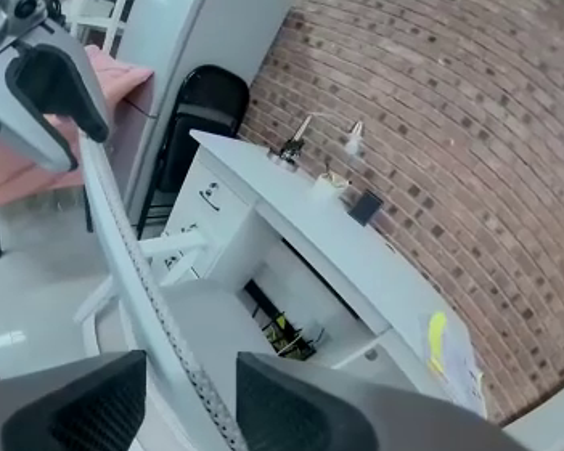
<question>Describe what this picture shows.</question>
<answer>A tilted view past gripper fingers shows a white chair in front of a white desk with small items on it, beside a brick-patterned wall, with a black chair and pink cloth in the background.</answer>
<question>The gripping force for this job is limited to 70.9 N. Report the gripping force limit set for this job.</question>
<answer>70.9 N</answer>
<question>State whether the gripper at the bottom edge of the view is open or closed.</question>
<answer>Open, with a gap between the fingers.</answer>
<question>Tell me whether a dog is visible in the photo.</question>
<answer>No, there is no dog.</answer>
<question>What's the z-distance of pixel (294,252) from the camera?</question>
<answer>About 1190 mm from the camera.</answer>
